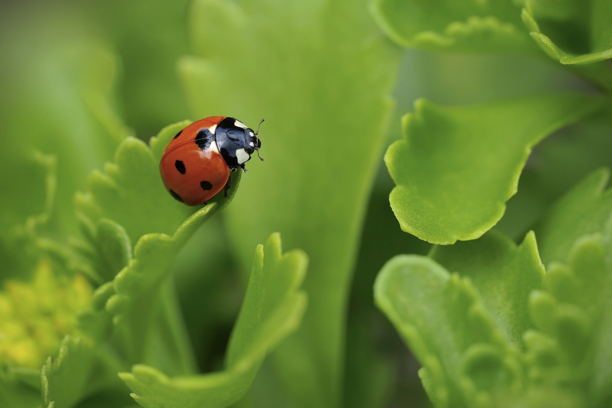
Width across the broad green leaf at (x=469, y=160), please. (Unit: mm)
Something like 9 millimetres.

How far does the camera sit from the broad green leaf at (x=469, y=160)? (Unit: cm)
About 5.6 centimetres from the camera.

